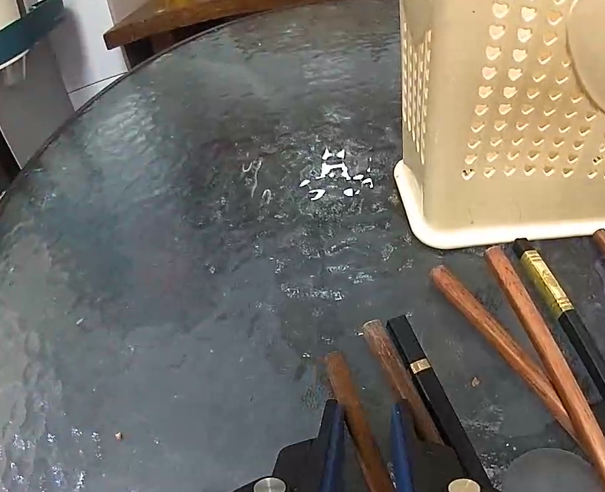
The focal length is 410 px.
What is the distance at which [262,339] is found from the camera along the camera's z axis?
0.15 meters

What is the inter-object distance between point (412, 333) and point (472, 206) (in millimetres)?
57

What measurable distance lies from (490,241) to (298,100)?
0.17 meters

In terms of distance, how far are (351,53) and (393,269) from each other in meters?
0.25

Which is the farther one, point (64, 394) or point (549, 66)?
point (64, 394)

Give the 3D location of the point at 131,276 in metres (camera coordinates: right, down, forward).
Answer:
(-0.083, 0.012, 0.185)

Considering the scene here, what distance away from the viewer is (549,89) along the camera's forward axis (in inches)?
4.25

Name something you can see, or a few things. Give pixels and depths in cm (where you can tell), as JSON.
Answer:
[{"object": "round glass table", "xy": [139, 273]}, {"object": "black chopstick", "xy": [424, 386], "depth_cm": 12.2}, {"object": "holder", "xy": [556, 61], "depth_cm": 10.0}, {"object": "brown chopstick", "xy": [364, 445], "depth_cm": 11.5}]

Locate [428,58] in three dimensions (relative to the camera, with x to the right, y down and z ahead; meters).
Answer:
(0.039, -0.064, 0.120)

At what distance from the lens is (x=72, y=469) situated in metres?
0.12

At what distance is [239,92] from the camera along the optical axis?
302mm

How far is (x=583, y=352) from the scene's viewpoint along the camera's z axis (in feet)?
0.39

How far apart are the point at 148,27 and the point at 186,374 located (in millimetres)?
714

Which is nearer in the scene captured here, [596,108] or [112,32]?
[596,108]

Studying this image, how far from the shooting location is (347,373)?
13.5 centimetres

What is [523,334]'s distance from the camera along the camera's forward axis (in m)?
0.13

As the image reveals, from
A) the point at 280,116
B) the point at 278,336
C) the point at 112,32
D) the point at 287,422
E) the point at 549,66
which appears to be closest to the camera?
the point at 549,66

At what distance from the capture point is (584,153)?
0.13 meters
